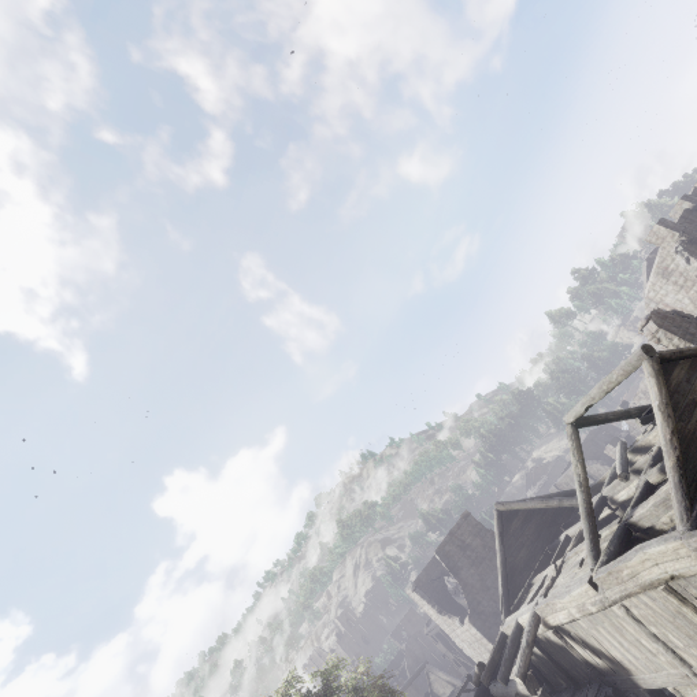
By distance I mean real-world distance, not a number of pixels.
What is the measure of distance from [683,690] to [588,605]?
2.98 meters

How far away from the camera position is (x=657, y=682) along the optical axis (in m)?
13.5

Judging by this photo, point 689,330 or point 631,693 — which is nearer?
point 631,693

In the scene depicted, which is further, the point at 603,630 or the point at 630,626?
the point at 603,630

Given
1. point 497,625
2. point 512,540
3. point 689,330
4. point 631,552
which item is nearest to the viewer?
point 631,552

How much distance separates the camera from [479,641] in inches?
1139

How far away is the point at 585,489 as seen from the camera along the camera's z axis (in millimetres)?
15269

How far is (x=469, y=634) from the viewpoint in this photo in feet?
97.5

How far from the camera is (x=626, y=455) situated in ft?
66.4

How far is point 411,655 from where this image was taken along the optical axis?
68990 millimetres

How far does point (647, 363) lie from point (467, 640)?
26.5 meters

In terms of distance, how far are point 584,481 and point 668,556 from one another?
493 cm

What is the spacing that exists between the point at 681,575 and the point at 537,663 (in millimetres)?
12334

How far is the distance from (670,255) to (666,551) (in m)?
25.8

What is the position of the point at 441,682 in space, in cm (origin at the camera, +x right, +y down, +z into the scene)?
(812, 2883, 3815)

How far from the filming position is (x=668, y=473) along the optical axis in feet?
36.1

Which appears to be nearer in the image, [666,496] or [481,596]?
[666,496]

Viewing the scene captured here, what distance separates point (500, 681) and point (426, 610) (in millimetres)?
17340

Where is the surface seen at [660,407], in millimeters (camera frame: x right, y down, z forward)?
(8523, 1601, 11960)

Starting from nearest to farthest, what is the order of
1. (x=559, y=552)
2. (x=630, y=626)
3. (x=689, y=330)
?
(x=630, y=626) → (x=689, y=330) → (x=559, y=552)

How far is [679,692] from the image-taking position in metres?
13.0

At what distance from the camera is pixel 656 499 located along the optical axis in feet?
42.3

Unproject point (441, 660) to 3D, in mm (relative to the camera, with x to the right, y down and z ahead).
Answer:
(14612, 48445, 68569)
